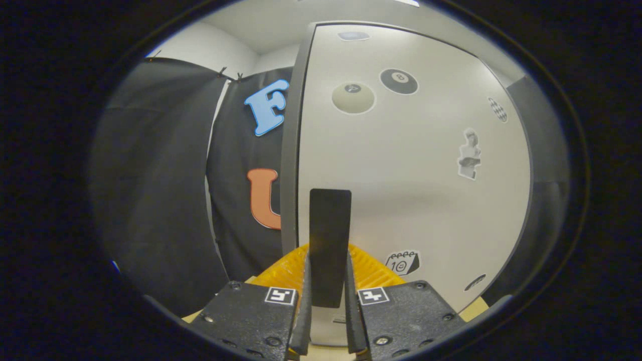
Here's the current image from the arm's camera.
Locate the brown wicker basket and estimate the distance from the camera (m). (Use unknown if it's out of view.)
unknown
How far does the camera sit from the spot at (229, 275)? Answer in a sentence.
The camera's distance to the spot at (229, 275) comes out to 0.781 m.
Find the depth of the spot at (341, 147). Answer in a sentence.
In camera coordinates, the spot at (341, 147) has a depth of 0.150 m.
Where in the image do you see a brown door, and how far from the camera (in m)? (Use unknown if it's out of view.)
unknown
